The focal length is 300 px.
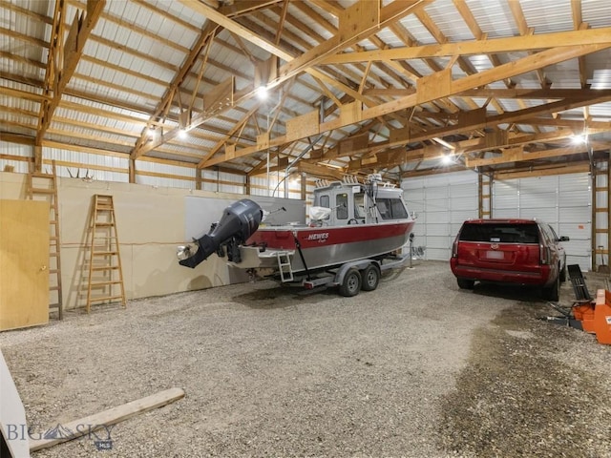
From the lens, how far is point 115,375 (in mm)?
2859

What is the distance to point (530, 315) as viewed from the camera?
4660 mm

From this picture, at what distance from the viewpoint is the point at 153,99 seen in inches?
312

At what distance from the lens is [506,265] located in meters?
5.21

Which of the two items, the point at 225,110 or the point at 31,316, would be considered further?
the point at 225,110

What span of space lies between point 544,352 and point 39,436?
15.1 feet

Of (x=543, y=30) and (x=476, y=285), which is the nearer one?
(x=543, y=30)

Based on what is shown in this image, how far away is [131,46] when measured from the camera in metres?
6.39

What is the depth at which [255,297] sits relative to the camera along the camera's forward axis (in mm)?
6152

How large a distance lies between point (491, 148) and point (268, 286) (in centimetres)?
708

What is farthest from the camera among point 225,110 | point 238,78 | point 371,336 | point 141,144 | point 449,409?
point 141,144

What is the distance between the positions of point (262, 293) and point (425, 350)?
3916 mm

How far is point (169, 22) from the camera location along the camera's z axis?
238 inches

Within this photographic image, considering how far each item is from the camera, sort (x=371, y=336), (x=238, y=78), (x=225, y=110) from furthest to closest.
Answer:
1. (x=238, y=78)
2. (x=225, y=110)
3. (x=371, y=336)

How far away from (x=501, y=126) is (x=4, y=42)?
12.8 metres

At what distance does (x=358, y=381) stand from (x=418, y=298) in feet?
11.8

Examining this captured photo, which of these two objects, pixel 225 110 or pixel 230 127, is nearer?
pixel 225 110

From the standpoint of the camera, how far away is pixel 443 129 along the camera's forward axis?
24.3 ft

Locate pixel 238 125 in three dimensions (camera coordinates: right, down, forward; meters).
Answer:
(-2.15, -3.30, 9.41)

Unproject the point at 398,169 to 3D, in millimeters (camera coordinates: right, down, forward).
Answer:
(4714, -3021, 14953)

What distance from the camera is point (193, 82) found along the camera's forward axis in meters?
7.66

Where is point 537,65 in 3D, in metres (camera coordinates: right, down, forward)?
(3.22, -2.27, 4.09)

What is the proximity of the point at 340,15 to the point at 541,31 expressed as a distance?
3165 mm
